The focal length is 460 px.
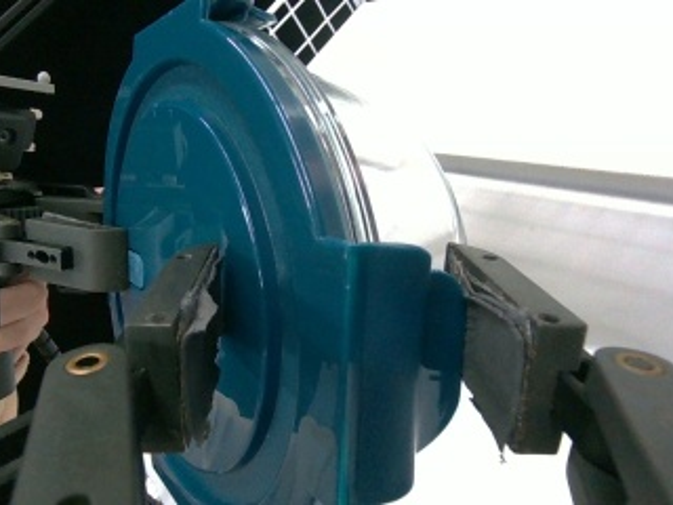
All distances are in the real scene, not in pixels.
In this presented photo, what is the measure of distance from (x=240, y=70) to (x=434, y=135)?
48.6cm

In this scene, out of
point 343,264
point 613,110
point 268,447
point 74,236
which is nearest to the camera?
point 343,264

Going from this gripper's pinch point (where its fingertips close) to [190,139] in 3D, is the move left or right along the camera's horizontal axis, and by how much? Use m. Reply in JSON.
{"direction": "left", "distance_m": 0.035}

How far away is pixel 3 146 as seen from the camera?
0.22 metres

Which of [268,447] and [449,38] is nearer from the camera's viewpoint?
[268,447]

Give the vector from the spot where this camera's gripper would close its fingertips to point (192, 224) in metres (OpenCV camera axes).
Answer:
(-0.036, -0.014, 0.005)

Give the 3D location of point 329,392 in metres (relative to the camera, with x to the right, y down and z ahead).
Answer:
(-0.001, 0.023, 0.075)

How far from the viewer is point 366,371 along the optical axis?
7.2 centimetres

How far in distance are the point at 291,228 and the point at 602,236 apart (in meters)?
0.35

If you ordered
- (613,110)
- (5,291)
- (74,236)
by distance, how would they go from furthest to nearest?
(613,110) > (5,291) > (74,236)

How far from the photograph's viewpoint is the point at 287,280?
0.270ft

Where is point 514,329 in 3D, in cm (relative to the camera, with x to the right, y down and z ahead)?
(2.8, 1.2, 7.5)

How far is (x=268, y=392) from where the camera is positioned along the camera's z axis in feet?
0.29

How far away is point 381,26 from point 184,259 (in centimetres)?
80.3

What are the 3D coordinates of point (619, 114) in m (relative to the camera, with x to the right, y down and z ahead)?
(0.252, -0.124, 0.433)

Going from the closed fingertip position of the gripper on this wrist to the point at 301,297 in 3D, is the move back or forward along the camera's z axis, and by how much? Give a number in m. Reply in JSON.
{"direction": "back", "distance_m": 0.034}

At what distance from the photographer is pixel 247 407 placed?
9.7 cm

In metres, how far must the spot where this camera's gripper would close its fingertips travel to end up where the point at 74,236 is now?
0.10

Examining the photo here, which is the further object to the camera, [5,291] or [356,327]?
[5,291]

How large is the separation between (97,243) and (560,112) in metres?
0.46

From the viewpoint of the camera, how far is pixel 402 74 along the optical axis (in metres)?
0.66

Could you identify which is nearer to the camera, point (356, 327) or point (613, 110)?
point (356, 327)

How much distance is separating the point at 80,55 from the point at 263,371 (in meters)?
1.09

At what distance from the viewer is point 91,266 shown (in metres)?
0.16

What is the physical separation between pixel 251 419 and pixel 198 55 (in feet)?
0.26

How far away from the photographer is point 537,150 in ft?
1.50

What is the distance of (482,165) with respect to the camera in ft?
1.55
